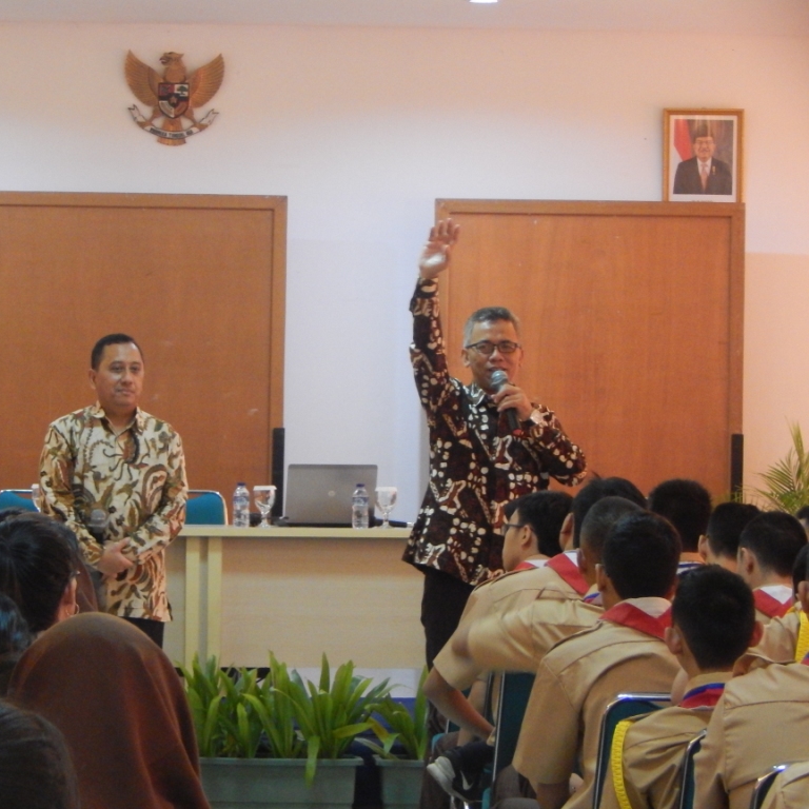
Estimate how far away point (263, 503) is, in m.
16.508
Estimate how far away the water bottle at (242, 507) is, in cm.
1650.0
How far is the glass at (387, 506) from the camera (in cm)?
1655.0
